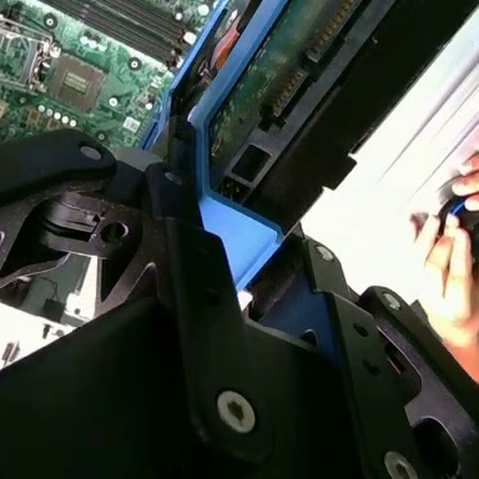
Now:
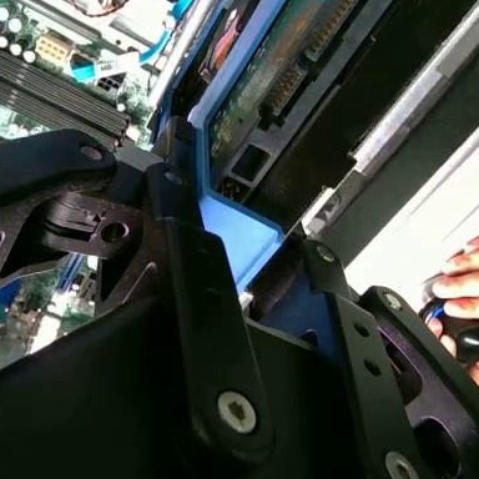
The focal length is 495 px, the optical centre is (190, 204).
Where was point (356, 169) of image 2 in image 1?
hidden
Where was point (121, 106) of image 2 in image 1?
[179, 15]
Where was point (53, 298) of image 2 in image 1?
hidden
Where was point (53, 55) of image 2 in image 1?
out of view
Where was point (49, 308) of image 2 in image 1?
hidden
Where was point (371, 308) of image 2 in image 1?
on the gripper
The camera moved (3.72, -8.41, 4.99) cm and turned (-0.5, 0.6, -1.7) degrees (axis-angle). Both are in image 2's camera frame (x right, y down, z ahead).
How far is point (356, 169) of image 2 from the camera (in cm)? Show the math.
Same point in image 1: hidden, so can't triangulate
Depth ≈ 19.2 cm
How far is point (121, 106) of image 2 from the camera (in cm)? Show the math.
Same point in image 1: (179, 15)
Lens distortion: small
Corrected for the turn = (179, 15) rotated by (0.5, -0.6, 1.7) degrees = (179, 10)
Parallax in y = 10 - 106 = -96 px
Pixels from centre = 10 - 204 = -194 px
Depth = (focal length · move down - pixels from centre · move ahead) / parallax = (495 · (-8.41) - (-194) · 4.99) / (-96) = (-4162.95 - (-968.06)) / (-96) = -3194.89 / (-96) = 33.3 cm
